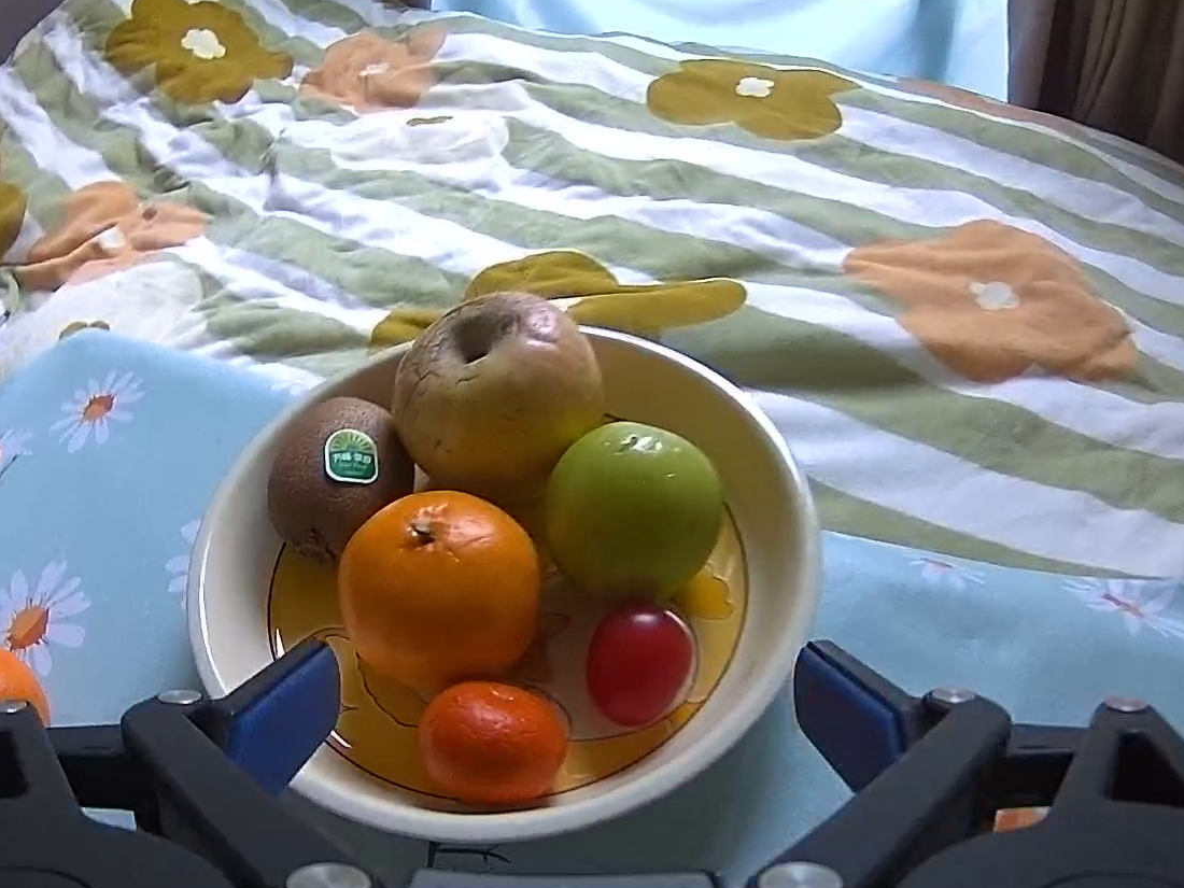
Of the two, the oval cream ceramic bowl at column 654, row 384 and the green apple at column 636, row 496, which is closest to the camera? The green apple.
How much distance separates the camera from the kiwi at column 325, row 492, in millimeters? Roughly 251 millimeters.
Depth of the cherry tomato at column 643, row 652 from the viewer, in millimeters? Roughly 214 millimeters.
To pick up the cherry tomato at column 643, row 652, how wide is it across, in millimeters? Roughly 30 millimeters.
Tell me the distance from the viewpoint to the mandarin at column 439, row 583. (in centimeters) Roughly 20.9 centimeters.
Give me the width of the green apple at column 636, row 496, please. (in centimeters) Roughly 5.1 centimeters.
